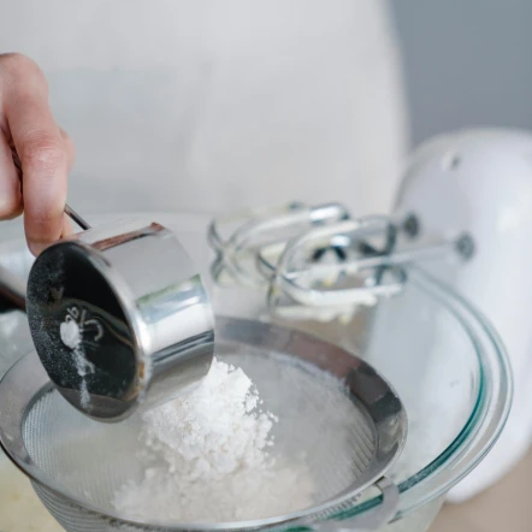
Which is nearer to the camera, would you say: the metal sieve @ (x=306, y=437) or the surface at (x=255, y=234)? Answer in JSON.

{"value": "metal sieve @ (x=306, y=437)"}

Tell which is farther away: the surface at (x=350, y=409) or the surface at (x=167, y=264). Answer in JSON.

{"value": "surface at (x=350, y=409)"}

What's the z-distance of the surface at (x=253, y=465) from the camera, in cm? Answer in JSON.

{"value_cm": 60.0}

Let me check the distance from the metal sieve @ (x=306, y=437) to the surface at (x=255, y=234). Give it in cm. Answer in JSON.

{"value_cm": 14.7}

